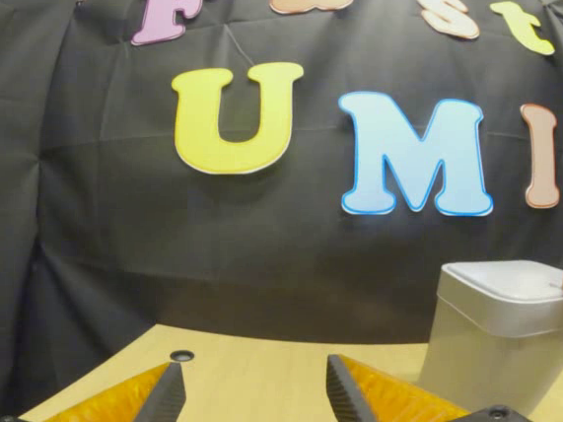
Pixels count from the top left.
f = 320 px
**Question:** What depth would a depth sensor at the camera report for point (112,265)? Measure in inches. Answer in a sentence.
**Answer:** Point (112,265) is at a depth of 32.1 inches.

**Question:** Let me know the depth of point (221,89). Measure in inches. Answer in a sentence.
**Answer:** The photo places point (221,89) at a depth of 31.4 inches.

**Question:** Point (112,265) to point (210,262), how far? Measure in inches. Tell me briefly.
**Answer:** Straight-line distance, point (112,265) to point (210,262): 12.0 inches.

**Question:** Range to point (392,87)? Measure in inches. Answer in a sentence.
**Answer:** Looking through the camera, point (392,87) is about 30.1 inches away.

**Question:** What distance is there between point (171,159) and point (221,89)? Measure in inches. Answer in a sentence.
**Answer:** Going straight from point (171,159) to point (221,89) covers 10.2 inches.

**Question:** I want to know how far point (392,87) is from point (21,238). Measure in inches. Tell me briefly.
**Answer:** Straight-line distance, point (392,87) to point (21,238): 48.3 inches.

